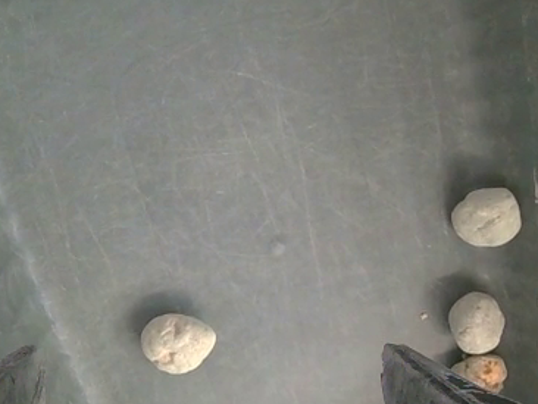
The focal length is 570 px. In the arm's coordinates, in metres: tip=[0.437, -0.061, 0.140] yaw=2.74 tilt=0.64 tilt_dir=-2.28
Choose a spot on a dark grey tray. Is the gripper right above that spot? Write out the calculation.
Dark grey tray: at (231, 128)
Spot straight below the gripper: (156, 260)
Gap right in the picture ~ 0.036 m
Gap up in the picture ~ 0.059 m
Picture right, in the arm's axes = (cos(yaw), sin(yaw)) = (cos(2.74), sin(2.74)) = (-0.920, 0.391)
Picture up, in the arm's axes = (-sin(yaw), cos(yaw)) = (-0.391, -0.920)
Move = gap right * picture right + gap up * picture up = 0.036 * (-0.920, 0.391) + 0.059 * (-0.391, -0.920) = (-0.056, -0.040) m
New position = tip + move = (0.437, -0.061) + (-0.056, -0.040) = (0.381, -0.101) m
Length of the move = sqrt((-0.056)**2 + (-0.040)**2) = 0.069 m
Lined up (within 0.02 m)? 0.069 >= 0.02, so no
